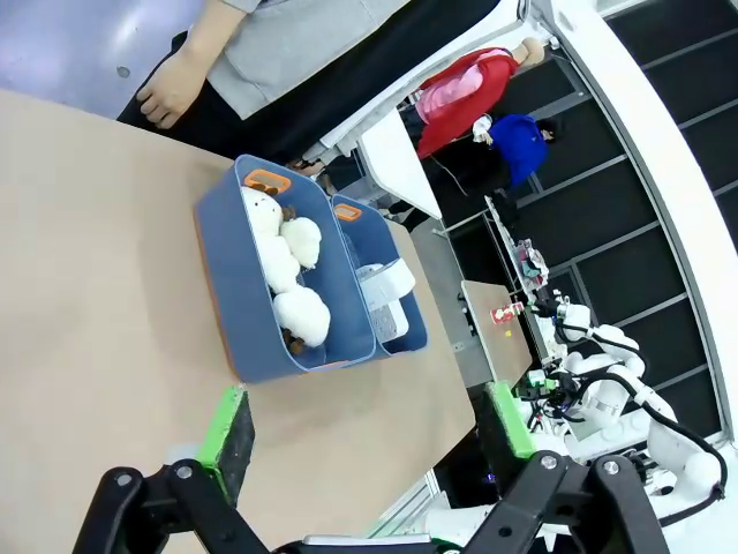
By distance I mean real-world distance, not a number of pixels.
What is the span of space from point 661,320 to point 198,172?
445.2 centimetres

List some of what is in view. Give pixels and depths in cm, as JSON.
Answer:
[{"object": "basket", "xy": [414, 322], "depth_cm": 77.1}, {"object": "clock", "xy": [385, 284], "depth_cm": 69.3}]

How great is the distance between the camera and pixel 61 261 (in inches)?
12.91

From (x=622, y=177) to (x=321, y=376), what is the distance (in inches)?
172.56

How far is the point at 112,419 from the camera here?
0.320 m

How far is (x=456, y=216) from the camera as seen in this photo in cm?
511.3

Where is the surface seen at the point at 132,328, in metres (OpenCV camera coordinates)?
(-0.240, 0.046, 0.376)

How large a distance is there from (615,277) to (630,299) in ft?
0.930

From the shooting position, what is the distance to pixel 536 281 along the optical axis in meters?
4.333

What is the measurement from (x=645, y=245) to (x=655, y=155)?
946 mm

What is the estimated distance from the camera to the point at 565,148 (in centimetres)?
414.6

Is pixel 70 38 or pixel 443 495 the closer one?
pixel 443 495

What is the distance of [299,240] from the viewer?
588mm

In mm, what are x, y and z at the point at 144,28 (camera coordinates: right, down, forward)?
(-1207, -1374, 1729)

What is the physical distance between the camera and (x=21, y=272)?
0.285 meters

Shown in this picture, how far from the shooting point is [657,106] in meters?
3.380

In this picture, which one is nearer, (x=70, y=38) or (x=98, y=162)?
(x=98, y=162)
